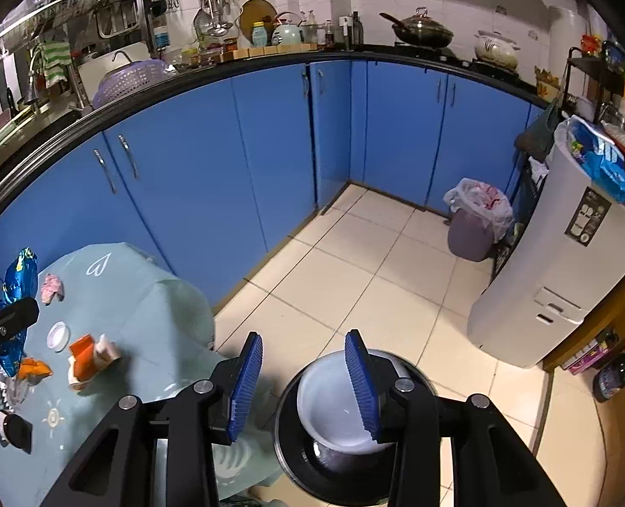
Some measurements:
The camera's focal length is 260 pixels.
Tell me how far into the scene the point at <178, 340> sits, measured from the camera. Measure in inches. 8.5 inches.
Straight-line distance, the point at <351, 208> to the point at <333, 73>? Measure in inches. 27.4 inches.
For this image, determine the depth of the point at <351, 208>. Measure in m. 1.350 meters.
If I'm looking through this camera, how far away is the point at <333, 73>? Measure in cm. 91.8 centimeters.
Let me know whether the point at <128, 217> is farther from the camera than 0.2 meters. Yes.
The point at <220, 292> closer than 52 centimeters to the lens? No.
